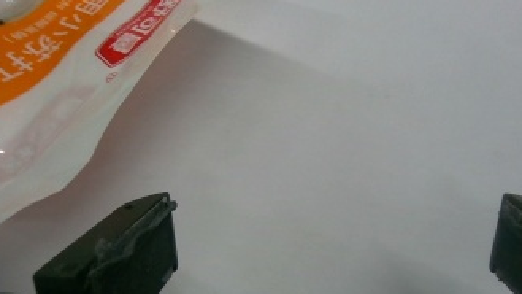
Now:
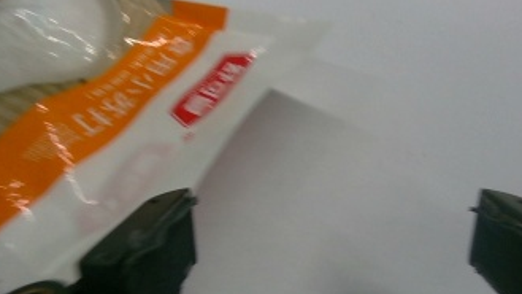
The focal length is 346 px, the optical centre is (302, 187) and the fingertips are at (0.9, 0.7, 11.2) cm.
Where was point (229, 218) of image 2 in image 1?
[171, 170]
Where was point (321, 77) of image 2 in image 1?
[275, 13]
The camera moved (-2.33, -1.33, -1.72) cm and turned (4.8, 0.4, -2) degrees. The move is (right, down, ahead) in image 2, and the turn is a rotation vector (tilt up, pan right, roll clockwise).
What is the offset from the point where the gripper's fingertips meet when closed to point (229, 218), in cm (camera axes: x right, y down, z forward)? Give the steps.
Match in image 1: (171, 170)
Lens distortion: small
With the camera's turn undone = (171, 170) rotated by (-4.8, -0.4, 2) degrees = (169, 194)
Disparity in x = 169 - 229 = -60 px
Pixels from centre = 169 - 302 = -133 px
Depth = (focal length * move right - pixels from centre * move ahead) / disparity = (346 * (-2.33) - (-133) * (-1.72)) / (-60) = (-806.18 - 228.76) / (-60) = -1034.94 / (-60) = 17.2 cm
Right of the camera = (x - centre x) * depth / focal length = (229 - 302) * 17.2 / 346 = -3.6 cm
Down from the camera = (y - centre y) * depth / focal length = (218 - 187) * 17.2 / 346 = 1.5 cm
From the fingertips = (right, down, depth) - fingertips = (-3.6, 1.5, 17.2) - (0.9, 0.7, 11.2) = (-4.5, 0.8, 6.0) cm
Between the fingers? no
